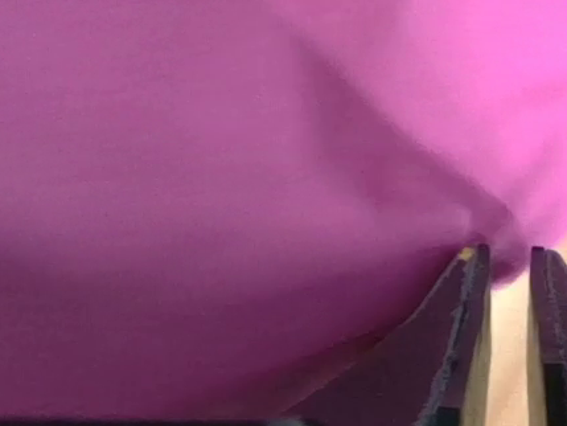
the surface at [227, 109] distance from viewpoint ... 12 centimetres
the surface at [283, 1] camera distance ... 12 centimetres
closest between the surface at [261, 97] and the surface at [401, 390] ... The surface at [401, 390]
the surface at [401, 390] to the surface at [416, 151] dist ... 6 centimetres
depth of the surface at [97, 86] ... 11 centimetres
farther of the surface at [416, 151] and the surface at [16, 12] ... The surface at [416, 151]
dist the surface at [227, 109] to the surface at [16, 12] ... 3 centimetres
